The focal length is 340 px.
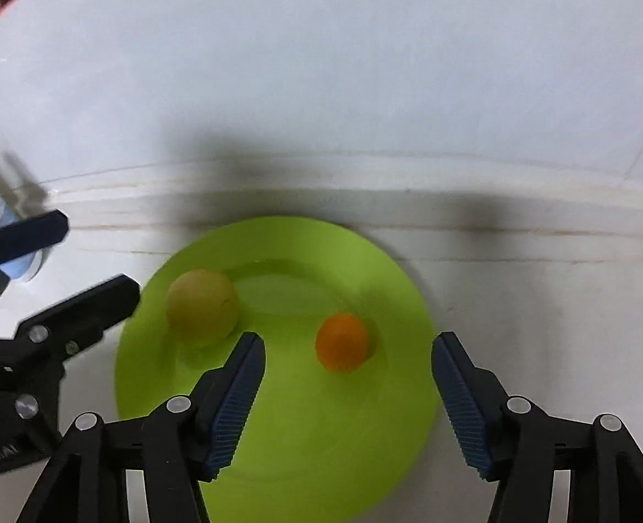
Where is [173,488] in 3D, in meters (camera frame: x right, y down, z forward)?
(-0.030, 0.045, 0.051)

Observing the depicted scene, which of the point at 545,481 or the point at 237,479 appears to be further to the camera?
the point at 237,479

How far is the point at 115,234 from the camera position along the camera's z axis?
30.5cm

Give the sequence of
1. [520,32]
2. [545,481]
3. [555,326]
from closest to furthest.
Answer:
[545,481] < [520,32] < [555,326]

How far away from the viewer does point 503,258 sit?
9.48 inches

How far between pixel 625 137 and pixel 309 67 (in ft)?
0.78

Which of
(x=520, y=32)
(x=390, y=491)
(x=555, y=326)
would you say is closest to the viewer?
(x=520, y=32)

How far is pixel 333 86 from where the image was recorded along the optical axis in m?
0.18

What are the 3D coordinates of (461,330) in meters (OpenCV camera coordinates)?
(0.096, 0.048, 0.216)

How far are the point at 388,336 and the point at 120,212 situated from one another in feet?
0.88

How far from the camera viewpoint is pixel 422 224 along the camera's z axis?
0.26 m

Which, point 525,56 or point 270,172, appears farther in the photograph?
point 270,172

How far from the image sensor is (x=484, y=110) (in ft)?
0.60

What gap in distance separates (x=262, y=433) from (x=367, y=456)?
6.6 centimetres

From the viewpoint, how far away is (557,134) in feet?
0.60

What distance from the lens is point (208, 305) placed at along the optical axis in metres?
0.20

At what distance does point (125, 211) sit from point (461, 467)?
13.57 inches

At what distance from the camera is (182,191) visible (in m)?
0.26

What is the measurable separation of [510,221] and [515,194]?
30 mm

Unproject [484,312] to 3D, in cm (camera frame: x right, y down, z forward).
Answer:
(11.6, 3.7, 22.1)

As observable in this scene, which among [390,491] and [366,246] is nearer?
[390,491]

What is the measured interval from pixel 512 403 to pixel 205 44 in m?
0.22

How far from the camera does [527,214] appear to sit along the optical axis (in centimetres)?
23.4
